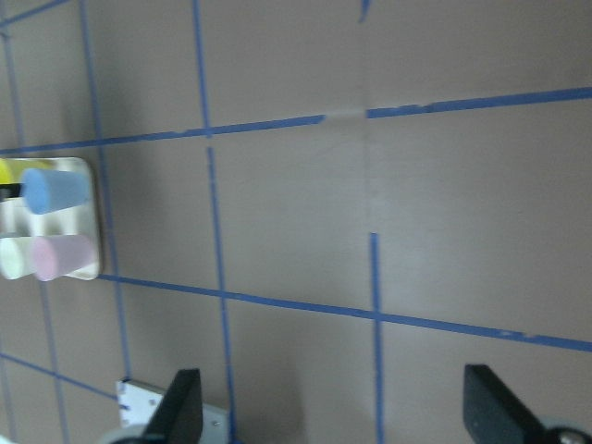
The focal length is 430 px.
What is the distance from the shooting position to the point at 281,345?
0.598m

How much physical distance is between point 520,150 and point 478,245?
103 millimetres

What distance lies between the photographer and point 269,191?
0.571 metres

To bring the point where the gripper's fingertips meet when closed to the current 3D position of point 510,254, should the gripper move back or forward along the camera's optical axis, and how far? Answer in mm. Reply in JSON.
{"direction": "forward", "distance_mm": 276}

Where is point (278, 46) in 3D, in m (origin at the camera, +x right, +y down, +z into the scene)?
(-0.024, -0.217, 0.532)

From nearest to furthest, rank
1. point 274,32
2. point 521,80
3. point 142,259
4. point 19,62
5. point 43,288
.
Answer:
1. point 521,80
2. point 274,32
3. point 142,259
4. point 19,62
5. point 43,288

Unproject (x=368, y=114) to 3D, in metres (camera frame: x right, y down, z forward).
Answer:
(0.080, -0.122, 0.488)

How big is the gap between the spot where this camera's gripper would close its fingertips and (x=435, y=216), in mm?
343

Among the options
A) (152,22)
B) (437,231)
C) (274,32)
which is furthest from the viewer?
(152,22)

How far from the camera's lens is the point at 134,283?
735 mm

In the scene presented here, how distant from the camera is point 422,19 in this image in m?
0.445

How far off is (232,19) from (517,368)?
1.752ft

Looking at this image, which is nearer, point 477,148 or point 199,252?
point 477,148

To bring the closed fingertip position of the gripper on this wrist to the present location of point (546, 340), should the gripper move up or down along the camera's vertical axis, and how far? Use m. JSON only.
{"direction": "down", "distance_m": 0.062}

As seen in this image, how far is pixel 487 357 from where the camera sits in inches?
18.17

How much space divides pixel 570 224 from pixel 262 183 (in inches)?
13.91

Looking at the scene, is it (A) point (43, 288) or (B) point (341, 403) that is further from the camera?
(A) point (43, 288)

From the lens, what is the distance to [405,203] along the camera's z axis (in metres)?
0.482

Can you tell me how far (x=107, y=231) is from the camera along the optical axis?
2.473 feet

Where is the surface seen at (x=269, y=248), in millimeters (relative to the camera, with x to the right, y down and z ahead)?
(-38, 36, 584)

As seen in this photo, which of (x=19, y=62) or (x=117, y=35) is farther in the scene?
(x=19, y=62)

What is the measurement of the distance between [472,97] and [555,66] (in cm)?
7.5

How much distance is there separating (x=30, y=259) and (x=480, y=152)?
0.758 metres

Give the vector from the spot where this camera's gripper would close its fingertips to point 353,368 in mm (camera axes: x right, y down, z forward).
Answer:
(59, 128, 386)

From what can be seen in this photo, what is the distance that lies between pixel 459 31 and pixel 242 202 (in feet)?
1.091

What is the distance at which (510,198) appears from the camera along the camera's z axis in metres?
0.429

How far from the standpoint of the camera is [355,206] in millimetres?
512
